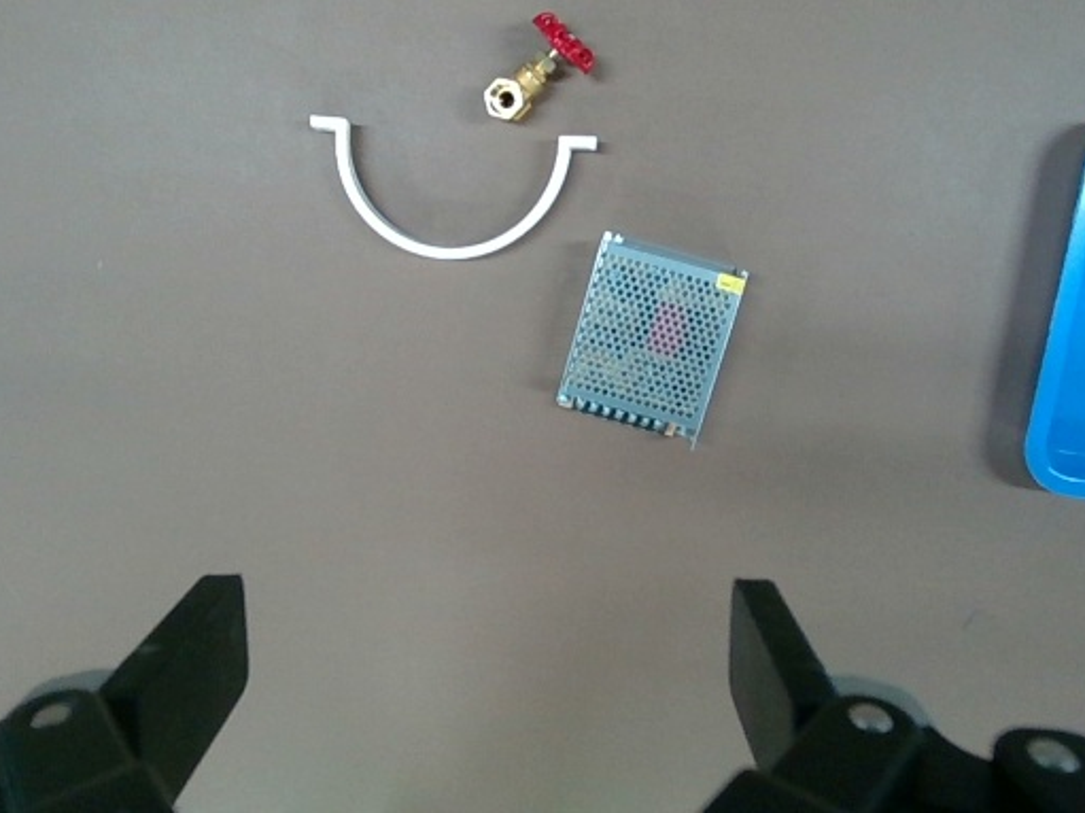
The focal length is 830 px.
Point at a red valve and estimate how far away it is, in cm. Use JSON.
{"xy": [572, 49], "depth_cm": 53.4}
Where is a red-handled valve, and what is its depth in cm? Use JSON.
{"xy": [512, 96], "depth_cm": 56.1}
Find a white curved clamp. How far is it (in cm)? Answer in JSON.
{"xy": [332, 124], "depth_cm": 56.5}
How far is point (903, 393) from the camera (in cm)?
59.9
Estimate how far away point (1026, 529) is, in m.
0.609
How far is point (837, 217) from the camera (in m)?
0.584
